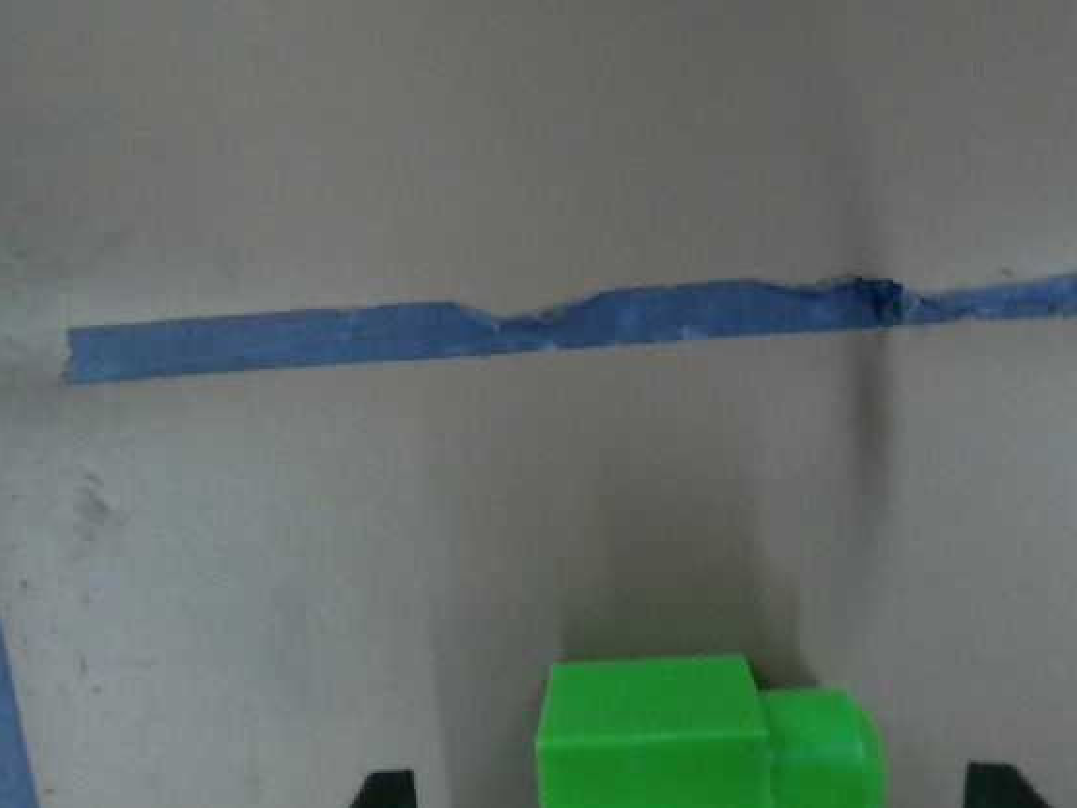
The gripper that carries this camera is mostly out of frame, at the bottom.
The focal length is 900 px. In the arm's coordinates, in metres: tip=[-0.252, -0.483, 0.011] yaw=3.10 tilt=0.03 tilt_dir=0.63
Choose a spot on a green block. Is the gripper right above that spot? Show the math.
Green block: at (681, 774)
Where the gripper would land: (684, 787)
Gap right in the image ≈ -0.001 m
Gap up in the image ≈ 0.010 m
Image right, in the arm's axes = (cos(yaw), sin(yaw)) = (cos(3.10), sin(3.10)) = (-0.999, 0.042)
Image up, in the arm's axes = (-sin(yaw), cos(yaw)) = (-0.042, -0.999)
Move = gap right × image right + gap up × image up = -0.001 × (-0.999, 0.042) + 0.010 × (-0.042, -0.999) = (0.001, -0.010) m
New position = tip + move = (-0.252, -0.483) + (0.001, -0.010) = (-0.251, -0.493) m
Length of the move = √(0.001² + (-0.010)²) = 0.010 m
Lined up (within 0.02 m)? 0.010 < 0.02, so yes
